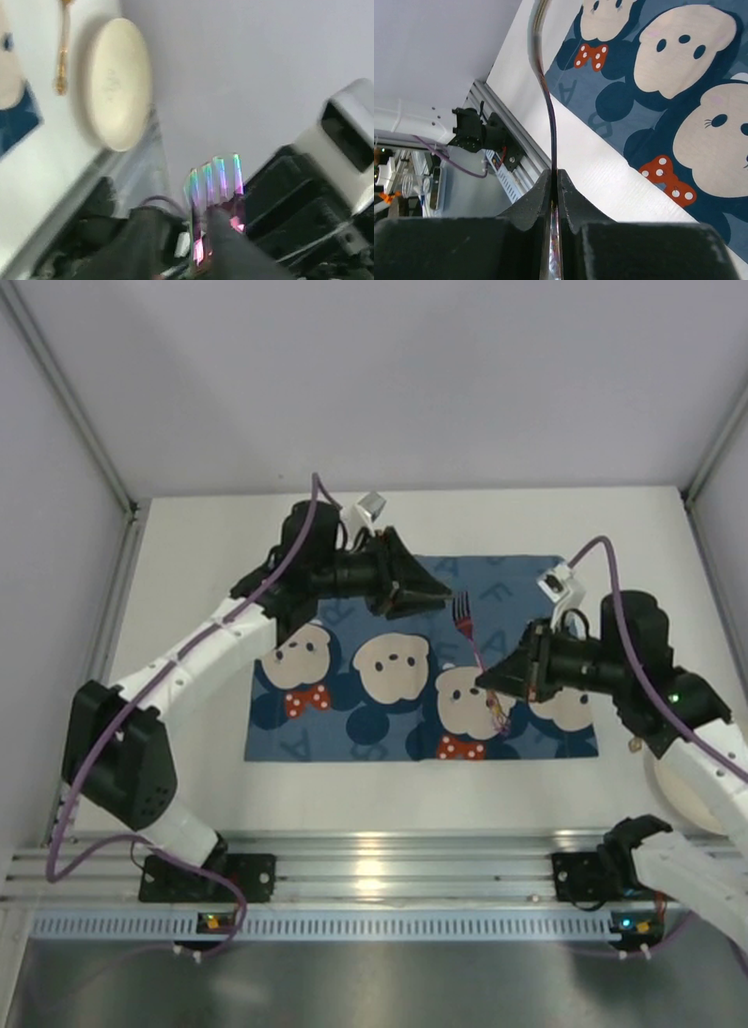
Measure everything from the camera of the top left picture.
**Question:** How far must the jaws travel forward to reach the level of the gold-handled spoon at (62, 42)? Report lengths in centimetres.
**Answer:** 37.4 cm.

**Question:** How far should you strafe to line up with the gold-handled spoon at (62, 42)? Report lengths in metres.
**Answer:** Should be 0.151 m to the left.

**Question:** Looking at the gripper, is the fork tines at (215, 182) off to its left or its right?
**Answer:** Right, judging by the image.

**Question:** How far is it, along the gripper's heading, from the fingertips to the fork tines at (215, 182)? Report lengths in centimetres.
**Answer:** 1.2 cm from the fingertips.

